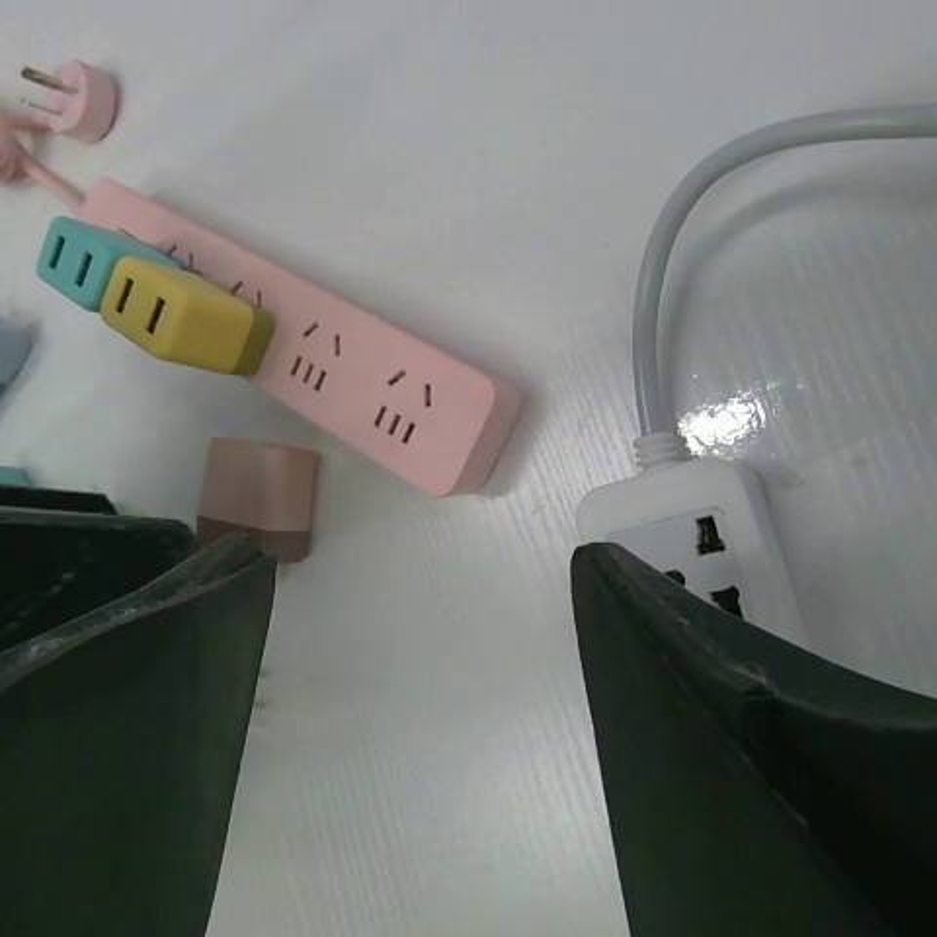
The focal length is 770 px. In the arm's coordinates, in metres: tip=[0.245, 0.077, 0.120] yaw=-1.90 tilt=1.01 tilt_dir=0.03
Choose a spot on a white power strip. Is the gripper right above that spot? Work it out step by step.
White power strip: pixel (695, 518)
Going straight down, the gripper lands at: (599, 532)
Error right in the picture ≈ 0.036 m
Error up in the picture ≈ 0.006 m
Picture right, in the arm's axes = (cos(yaw), sin(yaw)) = (cos(-1.90), sin(-1.90)) = (-0.323, -0.946)
Picture up, in the arm's axes = (-sin(yaw), cos(yaw)) = (0.946, -0.323)
Move = error right * picture right + error up * picture up = 0.036 * (-0.323, -0.946) + 0.006 * (0.946, -0.323) = (-0.006, -0.036) m
Target = tip + move = (0.245, 0.077) + (-0.006, -0.036) = (0.239, 0.041) m
Distance to move = sqrt((-0.006)^2 + (-0.036)^2) = 0.036 m
Lined up (within 0.02 m)? 0.036 >= 0.02, so no
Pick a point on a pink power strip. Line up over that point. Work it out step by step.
Pink power strip: pixel (426, 414)
Going straight down, the gripper lands at: (599, 532)
Error right in the picture ≈ -0.050 m
Error up in the picture ≈ 0.039 m
Picture right, in the arm's axes = (cos(yaw), sin(yaw)) = (cos(-1.90), sin(-1.90)) = (-0.323, -0.946)
Picture up, in the arm's axes = (-sin(yaw), cos(yaw)) = (0.946, -0.323)
Move = error right * picture right + error up * picture up = -0.050 * (-0.323, -0.946) + 0.039 * (0.946, -0.323) = (0.053, 0.035) m
Target = tip + move = (0.245, 0.077) + (0.053, 0.035) = (0.298, 0.112) m
Distance to move = sqrt(0.053^2 + 0.035^2) = 0.064 m
Lined up before the move (within 0.02 m)? 0.064 >= 0.02, so no
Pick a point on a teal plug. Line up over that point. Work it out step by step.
Teal plug: pixel (79, 254)
Going straight down, the gripper lands at: (599, 532)
Error right in the picture ≈ -0.168 m
Error up in the picture ≈ 0.098 m
Picture right, in the arm's axes = (cos(yaw), sin(yaw)) = (cos(-1.90), sin(-1.90)) = (-0.323, -0.946)
Picture up, in the arm's axes = (-sin(yaw), cos(yaw)) = (0.946, -0.323)
Move = error right * picture right + error up * picture up = -0.168 * (-0.323, -0.946) + 0.098 * (0.946, -0.323) = (0.147, 0.127) m
Target = tip + move = (0.245, 0.077) + (0.147, 0.127) = (0.392, 0.204) m
Distance to move = sqrt(0.147^2 + 0.127^2) = 0.194 m
Lined up before the move (within 0.02 m)? 0.194 >= 0.02, so no
